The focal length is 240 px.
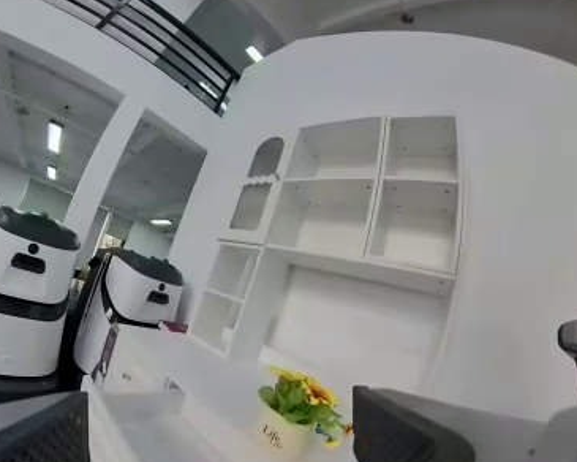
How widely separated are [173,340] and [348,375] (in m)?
0.753

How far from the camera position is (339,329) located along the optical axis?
3.311 ft

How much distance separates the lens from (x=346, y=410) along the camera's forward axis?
72.9cm

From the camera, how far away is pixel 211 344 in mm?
931

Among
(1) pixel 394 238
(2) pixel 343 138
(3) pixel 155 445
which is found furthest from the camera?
(2) pixel 343 138

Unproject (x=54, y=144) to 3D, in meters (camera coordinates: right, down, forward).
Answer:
(-3.206, -1.457, 2.387)

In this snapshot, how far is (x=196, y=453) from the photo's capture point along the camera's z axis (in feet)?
1.230

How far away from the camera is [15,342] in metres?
0.565

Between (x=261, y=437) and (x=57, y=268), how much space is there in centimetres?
120.3

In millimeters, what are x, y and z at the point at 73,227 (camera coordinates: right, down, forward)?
(-1597, -103, 1356)

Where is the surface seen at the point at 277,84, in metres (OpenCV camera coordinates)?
(-0.049, -1.378, 2.172)

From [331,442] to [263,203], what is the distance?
943 mm

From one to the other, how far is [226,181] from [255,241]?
1100 millimetres

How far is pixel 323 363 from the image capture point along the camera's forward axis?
97.0cm

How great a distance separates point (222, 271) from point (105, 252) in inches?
35.14

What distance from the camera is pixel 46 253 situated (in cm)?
75.7

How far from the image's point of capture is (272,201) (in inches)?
41.90

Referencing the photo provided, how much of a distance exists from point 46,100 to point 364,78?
3445 mm

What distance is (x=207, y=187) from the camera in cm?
209.8

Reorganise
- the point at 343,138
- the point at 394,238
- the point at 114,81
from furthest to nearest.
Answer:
1. the point at 114,81
2. the point at 343,138
3. the point at 394,238

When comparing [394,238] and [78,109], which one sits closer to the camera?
[394,238]

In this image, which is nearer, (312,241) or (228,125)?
(312,241)
